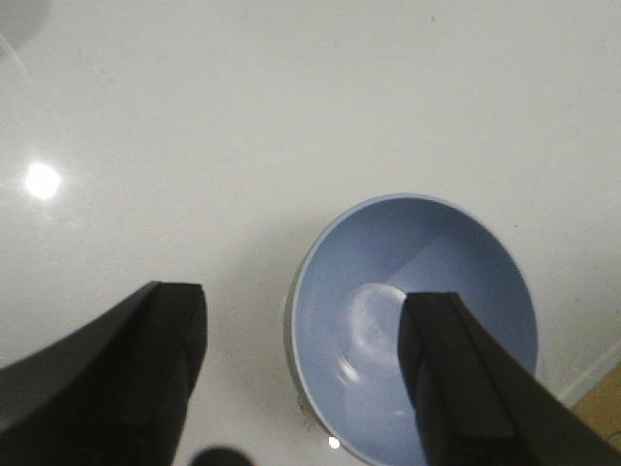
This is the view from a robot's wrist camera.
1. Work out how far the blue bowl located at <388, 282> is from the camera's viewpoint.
About 296 mm
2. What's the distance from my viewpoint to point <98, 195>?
About 306 mm
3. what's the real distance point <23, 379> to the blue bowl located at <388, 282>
About 241 mm
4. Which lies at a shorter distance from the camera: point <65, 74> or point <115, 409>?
Point <115, 409>
